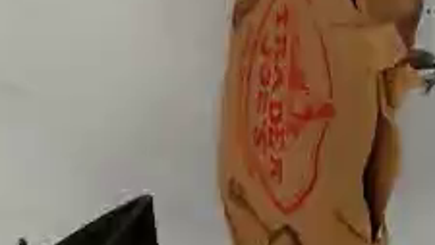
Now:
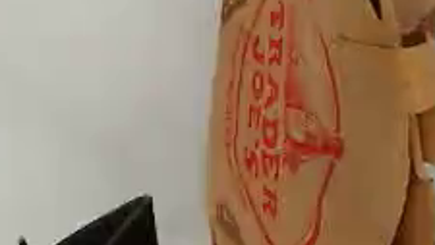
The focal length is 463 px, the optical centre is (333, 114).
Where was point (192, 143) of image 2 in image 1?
[205, 134]
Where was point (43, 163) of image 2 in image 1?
[74, 152]
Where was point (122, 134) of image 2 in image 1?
[144, 126]
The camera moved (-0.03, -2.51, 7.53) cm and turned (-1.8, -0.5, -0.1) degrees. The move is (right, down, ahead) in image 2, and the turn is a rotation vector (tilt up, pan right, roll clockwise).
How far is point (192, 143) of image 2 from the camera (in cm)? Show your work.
In image 1: (205, 134)
Lens distortion: small
With the camera's turn undone = (205, 134) rotated by (1.8, 0.5, 0.1) degrees = (209, 119)
Parallax in y = 119 − 143 = -24 px
Pixels from centre = 119 − 114 = 5 px
Depth = (focal length × move down − pixels from centre × move ahead) / parallax = (463 × (-2.51) − 5 × 7.53) / (-24) = (-1162.13 − 37.65) / (-24) = -1199.78 / (-24) = 50.0 cm
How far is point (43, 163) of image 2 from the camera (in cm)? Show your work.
In image 1: (74, 152)
Lens distortion: small
With the camera's turn undone = (74, 152) rotated by (1.8, 0.5, 0.1) degrees = (80, 137)
Parallax in x = 80 − 43 = 37 px
Pixels from centre = 80 − 333 = -253 px
Depth = (focal length × move right − pixels from centre × move ahead) / parallax = (463 × (-0.03) − (-253) × 7.53) / 37 = (-13.89 − (-1905.09)) / 37 = 1891.2 / 37 = 51.1 cm
